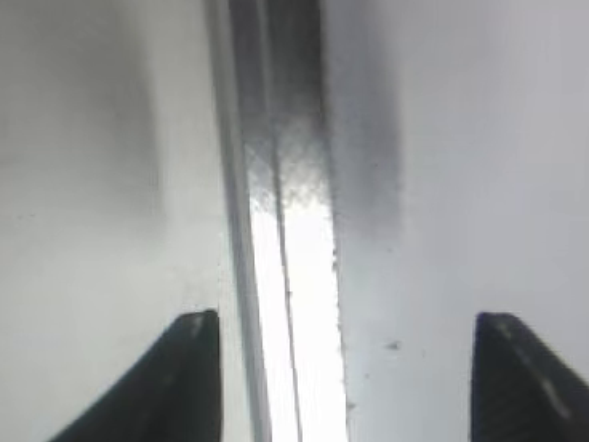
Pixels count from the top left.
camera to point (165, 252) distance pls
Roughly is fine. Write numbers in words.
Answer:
one hundred fifty-eight millimetres
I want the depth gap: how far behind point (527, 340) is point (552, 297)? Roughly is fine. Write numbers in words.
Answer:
sixty-six millimetres
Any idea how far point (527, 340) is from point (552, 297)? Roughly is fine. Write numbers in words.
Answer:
seventy-one millimetres
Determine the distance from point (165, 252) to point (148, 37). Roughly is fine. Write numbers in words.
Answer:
forty-three millimetres
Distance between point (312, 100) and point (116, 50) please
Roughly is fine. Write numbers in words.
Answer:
thirty-six millimetres
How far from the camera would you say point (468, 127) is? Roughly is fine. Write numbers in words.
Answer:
one hundred fifty-two millimetres
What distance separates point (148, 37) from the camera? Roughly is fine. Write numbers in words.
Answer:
one hundred forty millimetres
